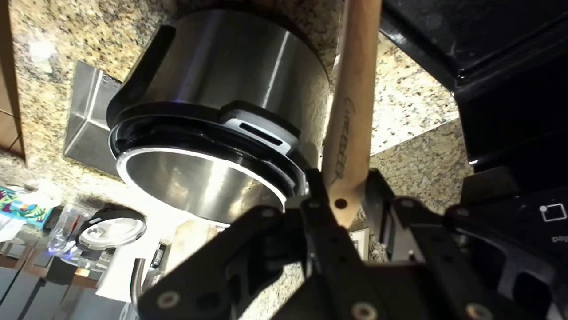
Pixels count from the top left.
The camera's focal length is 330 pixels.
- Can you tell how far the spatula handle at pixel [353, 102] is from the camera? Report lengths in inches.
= 6.1
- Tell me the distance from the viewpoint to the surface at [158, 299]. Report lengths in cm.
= 8.1
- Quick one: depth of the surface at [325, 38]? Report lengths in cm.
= 41.5
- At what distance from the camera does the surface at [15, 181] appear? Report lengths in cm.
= 117.0
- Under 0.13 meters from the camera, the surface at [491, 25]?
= nope
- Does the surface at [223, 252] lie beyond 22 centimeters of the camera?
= nope
